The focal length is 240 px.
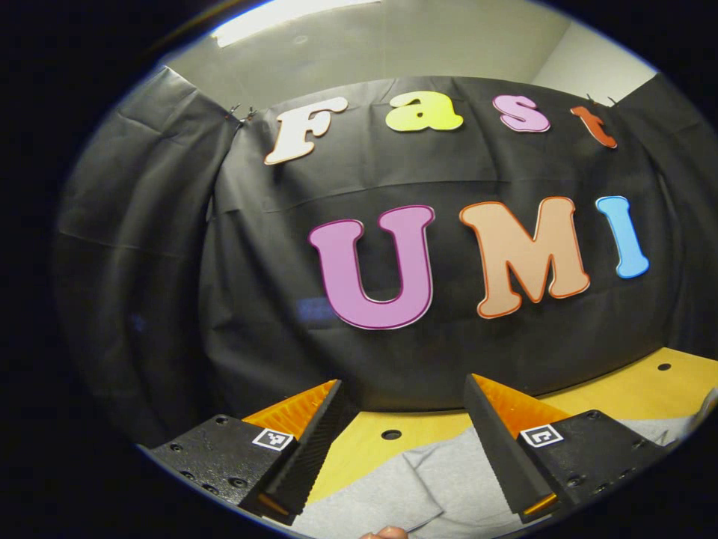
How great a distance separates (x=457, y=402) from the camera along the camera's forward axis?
0.508 meters

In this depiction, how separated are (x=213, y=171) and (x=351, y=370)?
838mm

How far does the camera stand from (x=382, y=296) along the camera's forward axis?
1.831ft

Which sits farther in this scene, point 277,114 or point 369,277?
point 277,114

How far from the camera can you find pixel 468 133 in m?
0.555

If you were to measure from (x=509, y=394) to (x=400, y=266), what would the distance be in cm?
45.0

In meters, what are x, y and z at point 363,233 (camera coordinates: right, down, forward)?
(0.010, -0.101, 0.584)

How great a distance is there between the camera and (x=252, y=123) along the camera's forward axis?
0.749 meters

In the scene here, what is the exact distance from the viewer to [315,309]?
1.994 feet

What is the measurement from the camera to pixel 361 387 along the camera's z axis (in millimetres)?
595

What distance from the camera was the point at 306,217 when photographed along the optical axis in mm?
635

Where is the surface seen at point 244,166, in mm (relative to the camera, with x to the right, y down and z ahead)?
(-413, -396, 695)

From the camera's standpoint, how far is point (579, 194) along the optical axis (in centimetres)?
43.5

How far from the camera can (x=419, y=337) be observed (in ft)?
1.746

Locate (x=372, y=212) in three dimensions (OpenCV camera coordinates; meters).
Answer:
(0.031, -0.160, 0.582)

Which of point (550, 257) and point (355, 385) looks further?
point (355, 385)

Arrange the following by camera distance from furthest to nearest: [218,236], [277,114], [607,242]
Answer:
[277,114], [218,236], [607,242]

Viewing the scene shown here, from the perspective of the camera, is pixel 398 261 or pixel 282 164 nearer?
pixel 398 261

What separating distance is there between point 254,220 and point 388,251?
409 mm

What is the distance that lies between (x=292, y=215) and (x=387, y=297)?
1.205ft

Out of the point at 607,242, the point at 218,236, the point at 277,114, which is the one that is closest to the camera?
the point at 607,242

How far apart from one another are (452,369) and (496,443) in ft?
1.712

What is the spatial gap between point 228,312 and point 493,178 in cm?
84.8
